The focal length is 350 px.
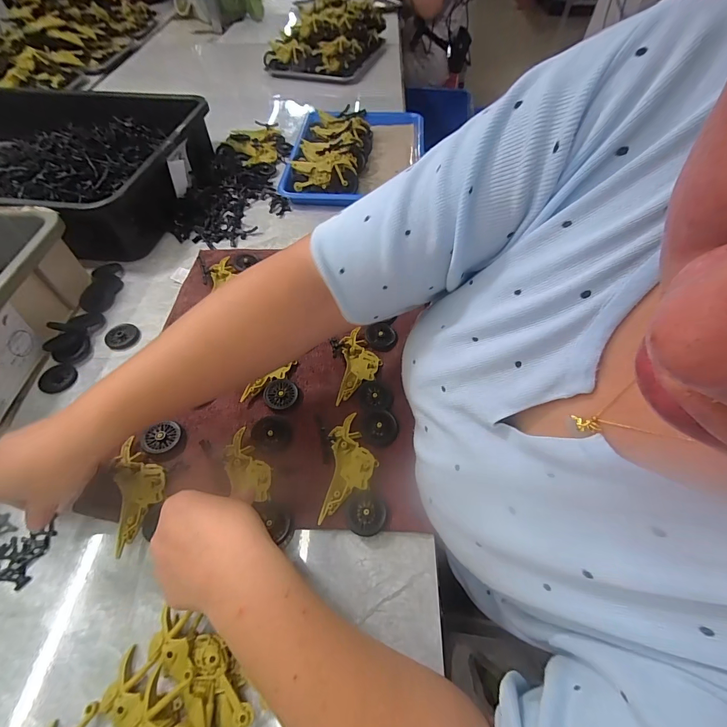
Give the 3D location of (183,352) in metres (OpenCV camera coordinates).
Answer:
(-0.133, -0.008, 0.260)

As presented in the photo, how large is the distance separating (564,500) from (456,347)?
11.8cm

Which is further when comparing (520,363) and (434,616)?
(434,616)

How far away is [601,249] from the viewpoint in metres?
0.176

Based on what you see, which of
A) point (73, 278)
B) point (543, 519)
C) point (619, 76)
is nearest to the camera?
point (619, 76)

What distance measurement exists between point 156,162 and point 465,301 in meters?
0.522

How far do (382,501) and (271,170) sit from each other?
0.631m

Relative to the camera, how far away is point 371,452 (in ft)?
1.142

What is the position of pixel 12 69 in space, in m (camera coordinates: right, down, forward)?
(-0.818, -0.687, 0.827)

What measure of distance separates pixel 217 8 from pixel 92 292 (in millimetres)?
1352

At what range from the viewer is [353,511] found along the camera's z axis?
1.046ft

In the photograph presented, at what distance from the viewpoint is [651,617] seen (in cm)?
17.2

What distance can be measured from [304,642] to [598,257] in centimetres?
25.7

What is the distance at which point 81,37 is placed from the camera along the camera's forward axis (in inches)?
39.58

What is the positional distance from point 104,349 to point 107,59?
1.124 metres

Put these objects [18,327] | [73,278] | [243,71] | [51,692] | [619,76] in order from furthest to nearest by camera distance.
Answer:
1. [243,71]
2. [73,278]
3. [18,327]
4. [51,692]
5. [619,76]

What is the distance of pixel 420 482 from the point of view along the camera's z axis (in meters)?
0.302

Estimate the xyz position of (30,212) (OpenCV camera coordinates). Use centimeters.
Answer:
(-40.9, -18.5, 43.5)

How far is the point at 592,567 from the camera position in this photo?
0.186 metres

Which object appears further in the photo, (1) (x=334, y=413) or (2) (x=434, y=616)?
(1) (x=334, y=413)

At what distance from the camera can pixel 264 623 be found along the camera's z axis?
194 mm

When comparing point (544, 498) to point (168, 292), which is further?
point (168, 292)

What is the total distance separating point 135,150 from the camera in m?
0.629
